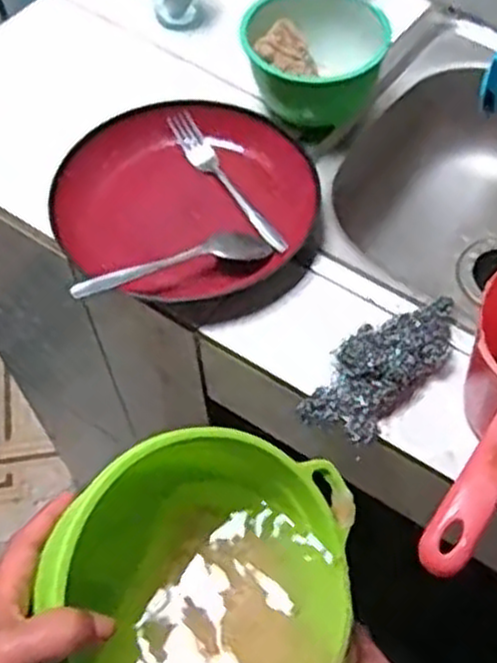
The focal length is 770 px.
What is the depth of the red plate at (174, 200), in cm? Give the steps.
Opposite edges: (49, 202), (320, 202)
Actual size ≈ 23.9 cm
Size in pixels = 320 − 49 = 271 px
Depth = focal length × actual size / size in pixels = 770 × 23.9 / 271 = 67.9 cm
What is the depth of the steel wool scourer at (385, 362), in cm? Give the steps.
Opposite edges: (448, 298), (320, 426)
Actual size ≈ 14.2 cm
Size in pixels = √((448 − 320)² + (426 − 298)²) = 181 px
Depth = focal length × actual size / size in pixels = 770 × 14.2 / 181 = 60.4 cm
